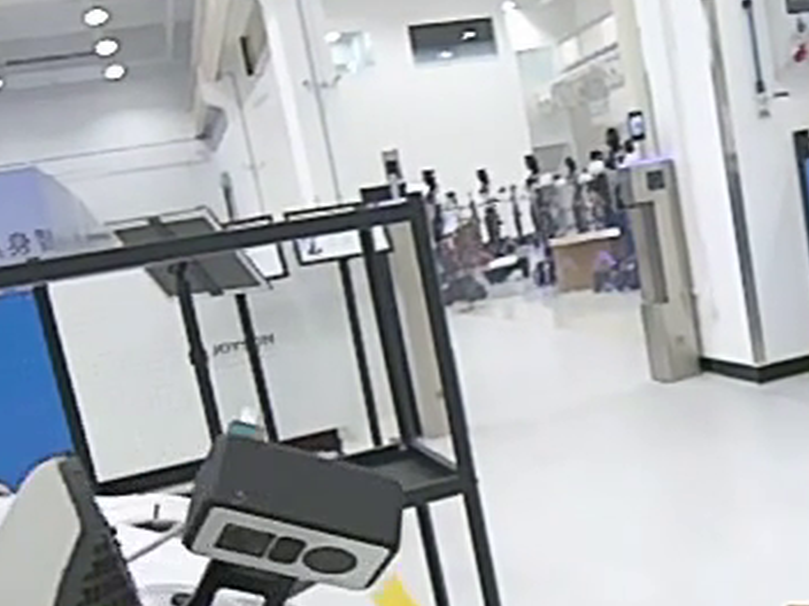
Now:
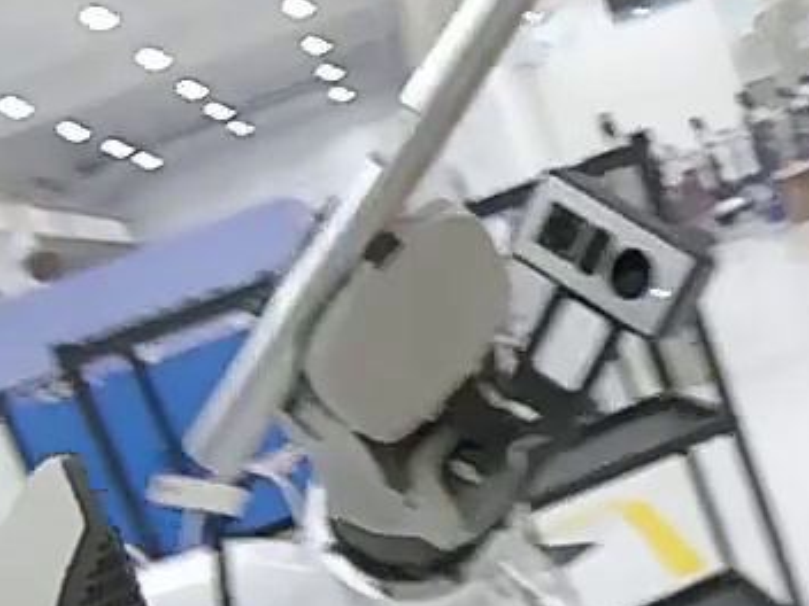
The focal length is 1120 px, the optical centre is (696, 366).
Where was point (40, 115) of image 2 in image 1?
out of view
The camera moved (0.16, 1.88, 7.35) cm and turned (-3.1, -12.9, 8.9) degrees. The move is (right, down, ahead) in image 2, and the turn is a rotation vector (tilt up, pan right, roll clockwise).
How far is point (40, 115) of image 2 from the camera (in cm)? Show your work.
In image 1: out of view, so can't triangulate
Depth by eye ≈ 547.8 cm
